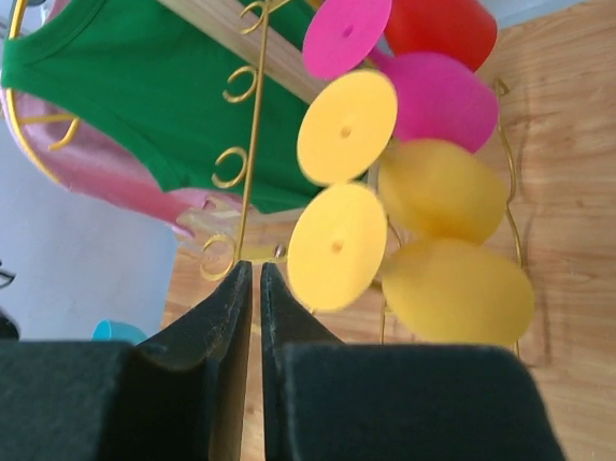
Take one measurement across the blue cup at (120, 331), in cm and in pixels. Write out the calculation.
Physical span ~ 9.9 cm
Edges: (94, 329), (145, 334)
Span in the image = sqrt((145 - 94)**2 + (334 - 329)**2) = 51 px
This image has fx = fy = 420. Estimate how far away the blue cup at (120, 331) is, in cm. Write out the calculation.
Distance = focal length * physical span / span in the image = 420 * 9.9 / 51 = 81.5 cm
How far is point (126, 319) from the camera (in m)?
0.985
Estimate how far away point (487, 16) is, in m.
0.372
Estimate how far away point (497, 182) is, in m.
0.329
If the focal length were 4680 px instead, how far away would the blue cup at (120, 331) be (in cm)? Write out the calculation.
Distance = focal length * physical span / span in the image = 4680 * 9.9 / 51 = 908.5 cm
